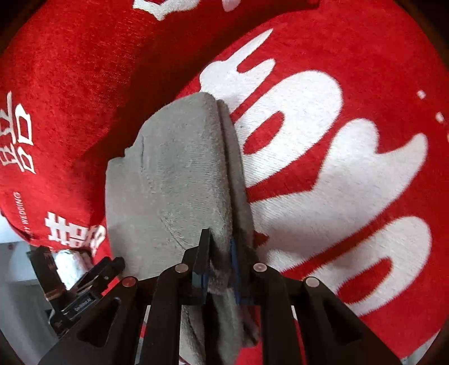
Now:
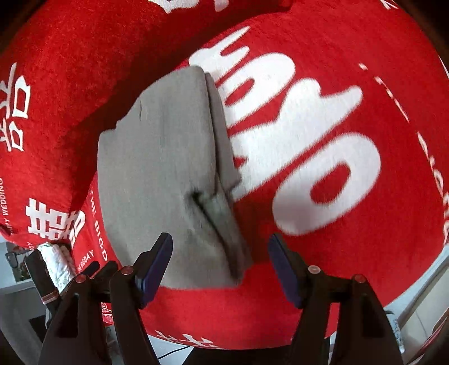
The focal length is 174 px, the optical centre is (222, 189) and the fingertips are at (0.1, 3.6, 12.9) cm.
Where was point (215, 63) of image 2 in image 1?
[232, 84]
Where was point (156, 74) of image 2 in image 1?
[159, 100]
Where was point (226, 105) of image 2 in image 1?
[246, 152]
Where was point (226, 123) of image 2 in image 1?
[245, 181]
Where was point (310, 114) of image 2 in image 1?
[361, 179]
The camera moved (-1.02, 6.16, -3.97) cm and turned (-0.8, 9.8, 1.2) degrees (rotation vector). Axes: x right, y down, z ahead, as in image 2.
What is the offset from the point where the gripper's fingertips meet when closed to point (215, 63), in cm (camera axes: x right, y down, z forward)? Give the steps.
In image 1: (232, 84)
Lens distortion: too large to triangulate
Depth: about 19.3 cm
Right of the camera: about -0.9 cm
Down from the camera: about -17.3 cm
From the fingertips = (right, down, depth) - fingertips = (-0.9, -17.3, 19.3) - (0.1, 3.6, 12.9) = (-1.0, -20.9, 6.4) cm
Between the fingers? no
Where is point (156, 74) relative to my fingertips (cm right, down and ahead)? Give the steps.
In image 1: (159, 100)
Lens distortion: too large to triangulate
Depth: about 22.4 cm
Right of the camera: about -10.8 cm
Down from the camera: about -18.7 cm
From the fingertips = (right, down, depth) - fingertips = (-10.8, -18.7, 22.4) - (0.1, 3.6, 12.9) = (-10.9, -22.3, 9.5) cm
Between the fingers? no
